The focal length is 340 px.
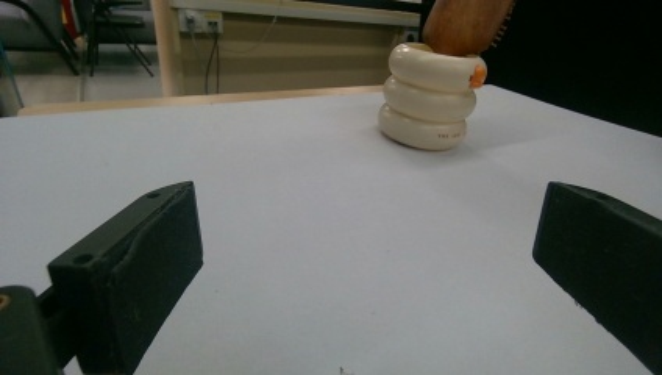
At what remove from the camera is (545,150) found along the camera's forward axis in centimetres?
42.5

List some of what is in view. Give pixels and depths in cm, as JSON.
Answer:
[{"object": "cup", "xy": [430, 97], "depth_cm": 34.3}, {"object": "hairbrush", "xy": [466, 24], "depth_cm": 34.1}]

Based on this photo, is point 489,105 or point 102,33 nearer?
point 489,105

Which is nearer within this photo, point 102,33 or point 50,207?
point 50,207

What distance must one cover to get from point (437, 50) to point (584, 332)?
0.950ft

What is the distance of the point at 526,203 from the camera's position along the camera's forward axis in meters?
0.302

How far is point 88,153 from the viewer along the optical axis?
288mm

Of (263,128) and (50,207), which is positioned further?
(263,128)

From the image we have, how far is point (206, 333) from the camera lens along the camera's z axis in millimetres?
161

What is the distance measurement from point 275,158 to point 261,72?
145.0cm

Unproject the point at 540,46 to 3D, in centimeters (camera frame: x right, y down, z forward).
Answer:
(59.6, -40.2, 95.5)

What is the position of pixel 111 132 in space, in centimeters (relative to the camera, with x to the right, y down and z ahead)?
(-21.5, -5.4, 32.9)

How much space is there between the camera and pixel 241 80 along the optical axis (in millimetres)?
1609

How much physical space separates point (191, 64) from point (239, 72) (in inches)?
8.49

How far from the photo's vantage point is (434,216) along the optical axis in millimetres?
267

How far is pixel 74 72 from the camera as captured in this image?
276.0 centimetres

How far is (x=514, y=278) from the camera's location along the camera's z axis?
21.5 cm

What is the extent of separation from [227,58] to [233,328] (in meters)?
1.577
